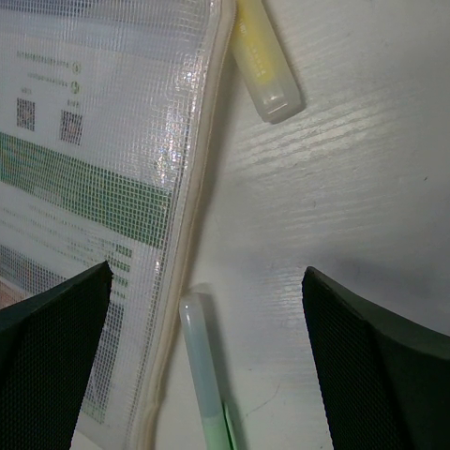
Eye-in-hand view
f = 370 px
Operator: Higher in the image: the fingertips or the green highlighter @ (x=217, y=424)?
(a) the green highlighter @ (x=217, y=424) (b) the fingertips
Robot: (b)
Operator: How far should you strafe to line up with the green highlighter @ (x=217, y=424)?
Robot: 0.005 meters to the right.
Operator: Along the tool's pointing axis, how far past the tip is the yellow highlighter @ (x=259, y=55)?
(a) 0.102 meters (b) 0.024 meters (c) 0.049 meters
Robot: (a)
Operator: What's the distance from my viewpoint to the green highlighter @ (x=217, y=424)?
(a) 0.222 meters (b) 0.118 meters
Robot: (a)
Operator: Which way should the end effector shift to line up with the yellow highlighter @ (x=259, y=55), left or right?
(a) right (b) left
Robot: (a)
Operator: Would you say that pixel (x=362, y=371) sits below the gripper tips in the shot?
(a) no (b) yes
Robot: (b)
